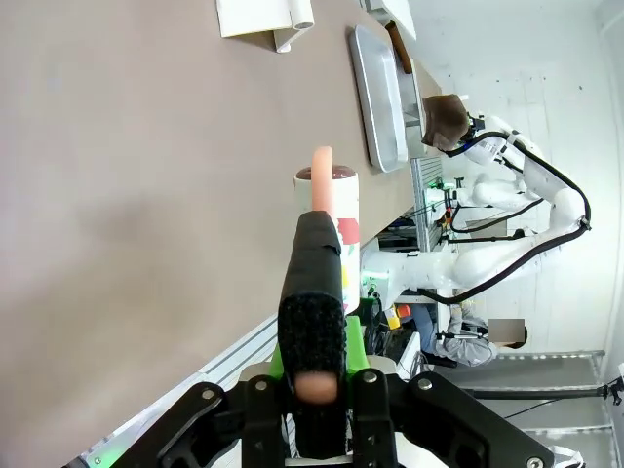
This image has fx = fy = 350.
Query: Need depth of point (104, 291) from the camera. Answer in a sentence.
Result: The depth is 0.25 m.
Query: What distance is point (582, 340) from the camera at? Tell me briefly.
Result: 3.31 m, roughly.
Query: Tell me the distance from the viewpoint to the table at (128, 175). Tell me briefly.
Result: 0.27 m or so.
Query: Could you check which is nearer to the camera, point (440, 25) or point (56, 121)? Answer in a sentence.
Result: It looks like point (56, 121) is nearer.
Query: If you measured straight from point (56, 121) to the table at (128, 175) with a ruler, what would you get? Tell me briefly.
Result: About 0.08 m apart.
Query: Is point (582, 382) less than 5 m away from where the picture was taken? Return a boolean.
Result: true
